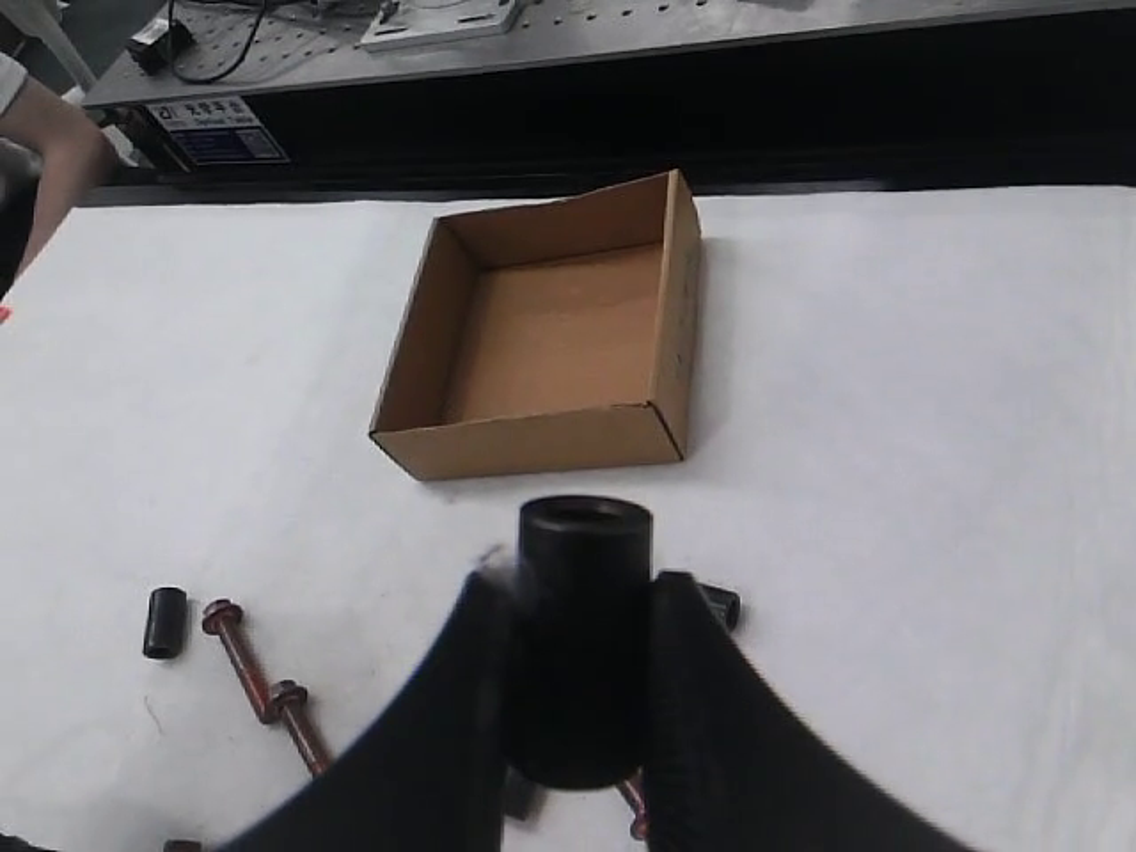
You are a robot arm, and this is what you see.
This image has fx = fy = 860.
[request] Estimate the real-world distance between the cardboard box at <533, 441> and the sleeve at <583, 666>.
A. 29.8 cm
B. 17.6 cm
[reply] A
[request] Camera distance of the sleeve at <583, 666>?
A. 19.0 cm
B. 10.5 cm
[reply] B
[request] Teleop here, how wide is the cardboard box at <533, 441> so I can set the jaws?
A. 60.5 cm
B. 31.0 cm
C. 15.9 cm
[reply] C
[request] please estimate depth for the cardboard box at <533, 441>
A. 81.5 cm
B. 40.2 cm
[reply] B
